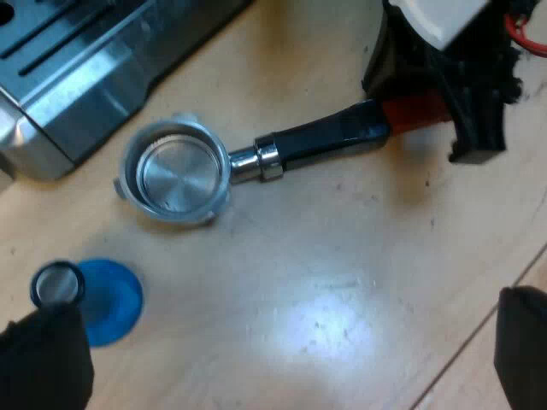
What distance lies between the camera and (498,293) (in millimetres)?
317

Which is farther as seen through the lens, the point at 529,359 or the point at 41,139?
the point at 41,139

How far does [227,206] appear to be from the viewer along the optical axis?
1.052ft

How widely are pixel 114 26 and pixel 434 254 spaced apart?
22.9 centimetres

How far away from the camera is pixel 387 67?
293 mm

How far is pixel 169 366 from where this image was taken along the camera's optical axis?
29.1 centimetres

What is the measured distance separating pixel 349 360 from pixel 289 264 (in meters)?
0.07

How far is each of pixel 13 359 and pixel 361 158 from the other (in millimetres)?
273

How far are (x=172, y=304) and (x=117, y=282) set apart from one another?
0.04 m

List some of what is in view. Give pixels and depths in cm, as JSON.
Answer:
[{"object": "wooden table", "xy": [342, 282], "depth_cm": 31.2}, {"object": "blue tamper", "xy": [107, 299], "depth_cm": 26.8}, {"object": "espresso machine", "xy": [85, 77], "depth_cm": 28.2}]

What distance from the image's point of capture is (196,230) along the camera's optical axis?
315 millimetres

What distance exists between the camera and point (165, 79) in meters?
0.34

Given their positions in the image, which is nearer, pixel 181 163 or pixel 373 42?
pixel 181 163

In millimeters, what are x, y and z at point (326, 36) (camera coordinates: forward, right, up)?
(362, 32, 126)

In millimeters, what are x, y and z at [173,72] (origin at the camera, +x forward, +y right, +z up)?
(345, -71, 97)

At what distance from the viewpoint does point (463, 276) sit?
31.9cm

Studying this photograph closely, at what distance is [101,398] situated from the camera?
0.931 feet

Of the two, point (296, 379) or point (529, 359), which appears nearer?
point (529, 359)
